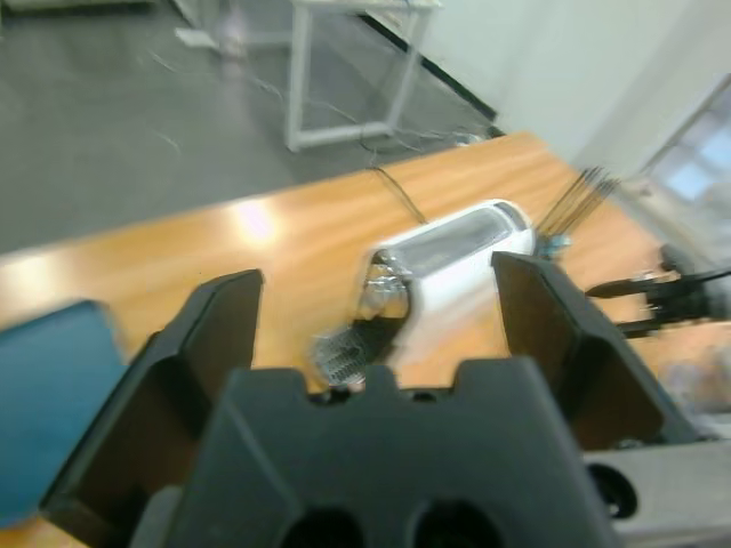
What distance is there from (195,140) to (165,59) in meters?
0.899

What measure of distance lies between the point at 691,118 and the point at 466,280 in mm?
2321

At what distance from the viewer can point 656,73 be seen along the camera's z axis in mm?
1727

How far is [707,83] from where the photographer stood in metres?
1.607

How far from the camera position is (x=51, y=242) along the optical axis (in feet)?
4.144

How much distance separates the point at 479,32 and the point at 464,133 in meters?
0.703

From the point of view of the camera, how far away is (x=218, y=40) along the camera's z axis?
2418 mm

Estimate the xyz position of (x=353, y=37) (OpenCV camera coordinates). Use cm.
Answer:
(-17.7, -231.4, 301.2)

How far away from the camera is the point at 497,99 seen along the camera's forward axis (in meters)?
2.456

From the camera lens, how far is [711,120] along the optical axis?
179.2 cm

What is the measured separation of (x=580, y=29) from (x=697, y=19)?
0.567 m

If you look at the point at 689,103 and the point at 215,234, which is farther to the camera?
the point at 689,103

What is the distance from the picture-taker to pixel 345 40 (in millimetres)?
2941

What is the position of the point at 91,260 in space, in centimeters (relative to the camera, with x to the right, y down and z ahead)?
(-40.7, -5.1, 48.7)

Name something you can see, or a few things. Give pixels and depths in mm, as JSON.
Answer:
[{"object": "teal tray", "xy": [46, 389], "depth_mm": 382}]

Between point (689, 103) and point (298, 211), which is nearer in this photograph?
point (298, 211)

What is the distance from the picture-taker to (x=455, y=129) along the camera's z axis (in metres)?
2.435

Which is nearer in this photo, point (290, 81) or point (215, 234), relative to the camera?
point (215, 234)
